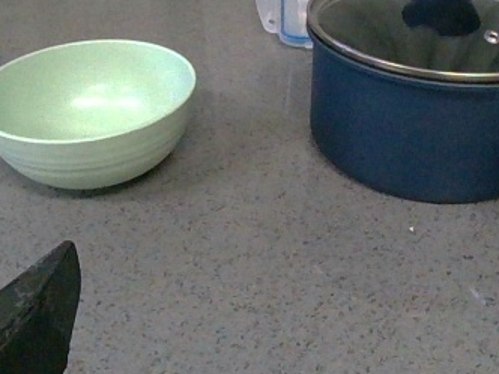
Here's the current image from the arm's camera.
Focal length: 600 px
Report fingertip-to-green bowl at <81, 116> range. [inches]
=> About 13.9 inches.
